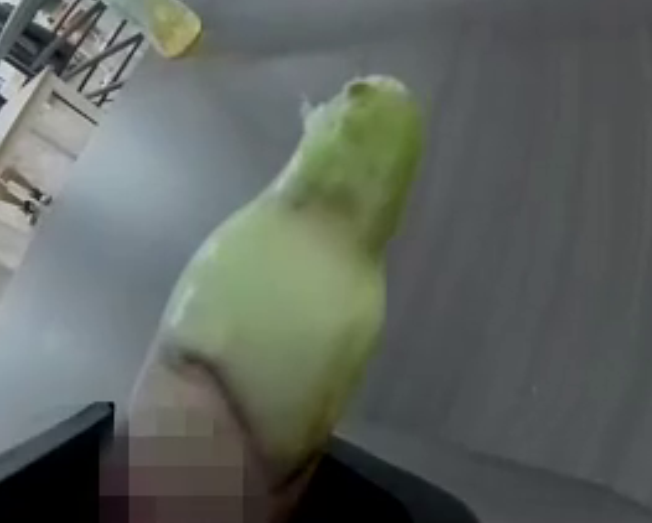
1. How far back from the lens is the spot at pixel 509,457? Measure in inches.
approx. 4.8 inches
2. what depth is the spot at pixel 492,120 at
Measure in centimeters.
approx. 17.6 centimeters
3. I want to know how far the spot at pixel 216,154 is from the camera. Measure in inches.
approx. 10.5 inches
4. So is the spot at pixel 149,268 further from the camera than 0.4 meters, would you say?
no
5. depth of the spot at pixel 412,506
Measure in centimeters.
approx. 6.5 centimeters
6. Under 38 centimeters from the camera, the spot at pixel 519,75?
yes
